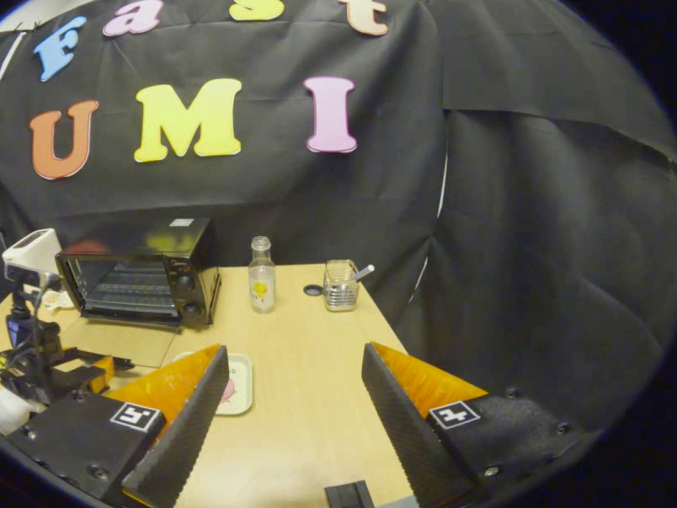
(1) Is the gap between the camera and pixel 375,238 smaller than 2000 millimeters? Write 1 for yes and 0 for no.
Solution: 1
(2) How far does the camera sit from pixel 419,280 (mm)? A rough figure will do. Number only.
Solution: 1146
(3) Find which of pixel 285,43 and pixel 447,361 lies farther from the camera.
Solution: pixel 447,361
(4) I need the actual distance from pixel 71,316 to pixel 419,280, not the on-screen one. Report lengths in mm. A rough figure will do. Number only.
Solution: 1262
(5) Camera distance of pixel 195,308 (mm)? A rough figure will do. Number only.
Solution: 462
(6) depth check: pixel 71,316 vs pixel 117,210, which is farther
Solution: pixel 117,210
